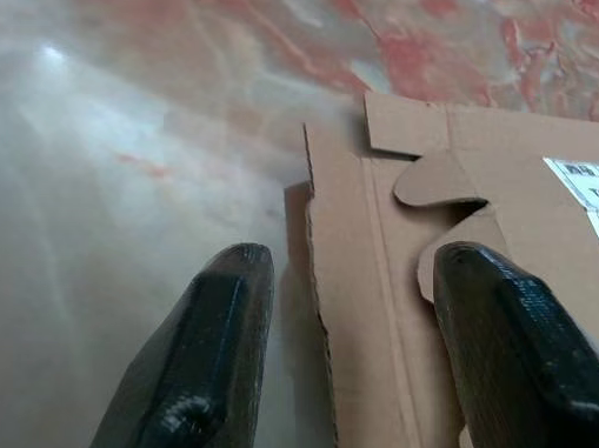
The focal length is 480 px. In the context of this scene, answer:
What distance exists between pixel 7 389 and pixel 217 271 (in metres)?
0.063

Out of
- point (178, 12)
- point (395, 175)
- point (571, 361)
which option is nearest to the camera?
point (571, 361)

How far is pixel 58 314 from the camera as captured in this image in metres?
0.118

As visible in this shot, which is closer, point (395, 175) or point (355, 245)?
point (355, 245)

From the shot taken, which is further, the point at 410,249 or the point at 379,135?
the point at 379,135

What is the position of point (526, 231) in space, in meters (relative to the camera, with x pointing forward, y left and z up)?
(0.154, -0.075, -0.003)

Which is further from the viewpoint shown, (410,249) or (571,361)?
(410,249)

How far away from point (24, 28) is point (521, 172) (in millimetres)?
185

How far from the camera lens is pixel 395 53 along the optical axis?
20.8 centimetres

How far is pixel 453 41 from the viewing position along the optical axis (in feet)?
0.731

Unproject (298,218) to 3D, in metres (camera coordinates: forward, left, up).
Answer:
(0.149, 0.000, 0.002)

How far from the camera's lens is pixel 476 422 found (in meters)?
0.085

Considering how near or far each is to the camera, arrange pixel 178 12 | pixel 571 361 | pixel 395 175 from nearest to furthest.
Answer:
pixel 571 361 < pixel 395 175 < pixel 178 12

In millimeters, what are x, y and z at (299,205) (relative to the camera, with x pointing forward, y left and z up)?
(152, 0, 6)

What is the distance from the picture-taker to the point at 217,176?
0.498 ft

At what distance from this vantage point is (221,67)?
0.588ft

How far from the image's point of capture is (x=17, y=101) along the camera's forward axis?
0.150m

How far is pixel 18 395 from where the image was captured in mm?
107

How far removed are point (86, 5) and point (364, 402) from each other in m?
0.172

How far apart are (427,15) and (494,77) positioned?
0.151 ft

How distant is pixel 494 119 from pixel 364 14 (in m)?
0.078

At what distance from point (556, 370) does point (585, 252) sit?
0.374ft

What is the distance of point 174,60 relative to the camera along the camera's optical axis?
6.92 inches
